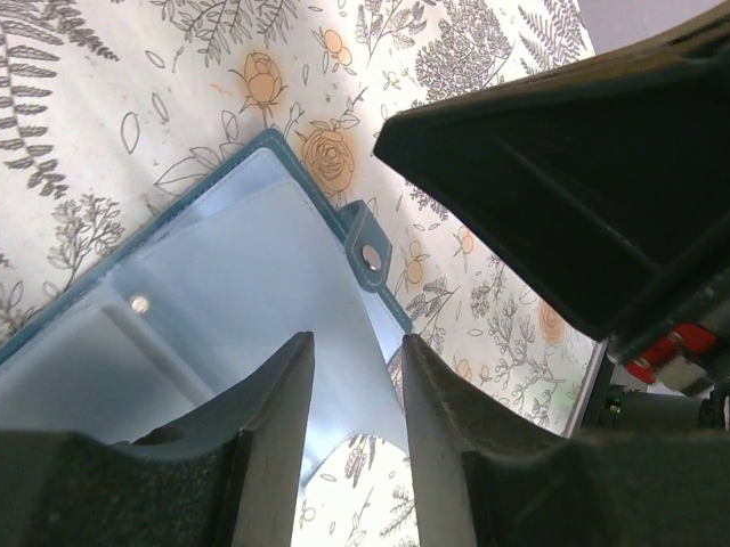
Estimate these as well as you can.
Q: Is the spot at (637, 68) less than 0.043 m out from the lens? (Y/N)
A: N
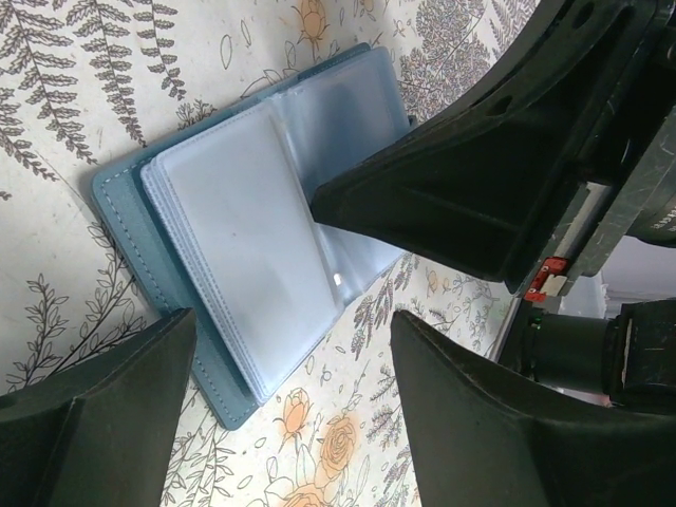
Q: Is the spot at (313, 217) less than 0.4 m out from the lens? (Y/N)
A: Y
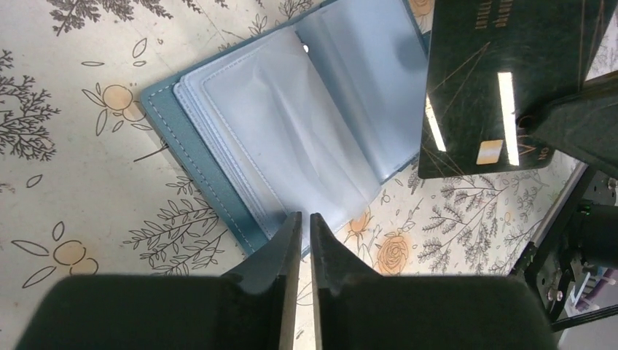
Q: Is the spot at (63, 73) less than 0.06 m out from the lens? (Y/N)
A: N
